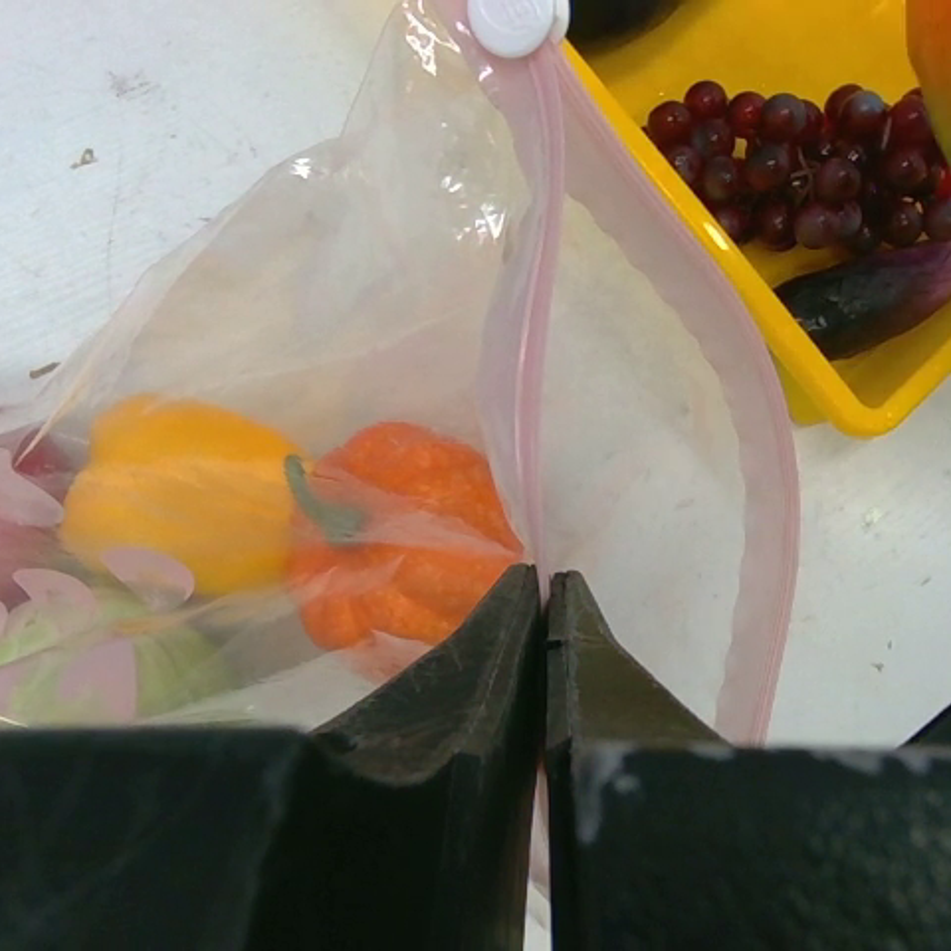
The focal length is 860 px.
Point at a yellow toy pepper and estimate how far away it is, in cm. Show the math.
Location: (177, 494)
Opposite edges: (82, 469), (292, 520)
Span in the image = √((292 - 82)² + (520 - 469)²) = 216 px
Real span ≈ 6.9 cm
Depth = focal length × real span / span in the image = 860 × 6.9 / 216 = 27.5 cm
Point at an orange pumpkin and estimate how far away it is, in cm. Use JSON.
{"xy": [405, 549], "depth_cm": 26.7}
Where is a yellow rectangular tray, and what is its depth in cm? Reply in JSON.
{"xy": [771, 48], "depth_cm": 44.5}
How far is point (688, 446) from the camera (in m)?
0.41
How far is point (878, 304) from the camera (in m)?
0.39
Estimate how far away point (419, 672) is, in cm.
9.5
